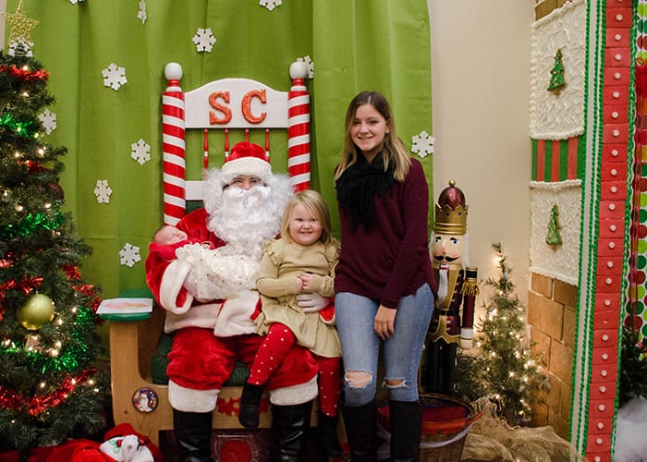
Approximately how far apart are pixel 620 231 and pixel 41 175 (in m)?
2.48

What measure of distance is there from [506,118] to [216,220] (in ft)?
5.76

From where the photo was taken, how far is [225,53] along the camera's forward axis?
3.28 m

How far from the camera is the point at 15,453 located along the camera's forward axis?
2611mm

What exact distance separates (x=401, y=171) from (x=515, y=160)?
126 cm

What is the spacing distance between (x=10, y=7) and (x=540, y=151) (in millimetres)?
2991

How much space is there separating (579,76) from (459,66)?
78 centimetres

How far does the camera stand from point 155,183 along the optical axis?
3.27m

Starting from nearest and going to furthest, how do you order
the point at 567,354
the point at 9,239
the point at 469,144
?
the point at 9,239 < the point at 567,354 < the point at 469,144

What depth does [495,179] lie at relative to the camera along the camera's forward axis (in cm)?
341

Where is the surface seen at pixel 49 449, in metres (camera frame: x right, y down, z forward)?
(-1.22, 0.97, 2.61)

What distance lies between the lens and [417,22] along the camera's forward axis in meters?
3.14

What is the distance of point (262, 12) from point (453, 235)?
5.27 feet

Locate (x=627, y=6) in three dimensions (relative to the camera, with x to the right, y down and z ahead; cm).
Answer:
(132, -97, 254)

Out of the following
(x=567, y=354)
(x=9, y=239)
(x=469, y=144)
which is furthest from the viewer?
(x=469, y=144)

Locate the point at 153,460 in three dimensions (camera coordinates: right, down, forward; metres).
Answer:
(-0.73, 0.98, 2.50)

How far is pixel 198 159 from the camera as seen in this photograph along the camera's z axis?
3297 millimetres

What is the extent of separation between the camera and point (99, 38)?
321 cm

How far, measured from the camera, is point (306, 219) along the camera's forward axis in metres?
2.72

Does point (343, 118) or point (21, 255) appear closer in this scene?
point (21, 255)

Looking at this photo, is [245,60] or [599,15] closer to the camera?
[599,15]

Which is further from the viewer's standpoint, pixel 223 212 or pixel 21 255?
pixel 223 212

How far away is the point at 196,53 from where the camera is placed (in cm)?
328
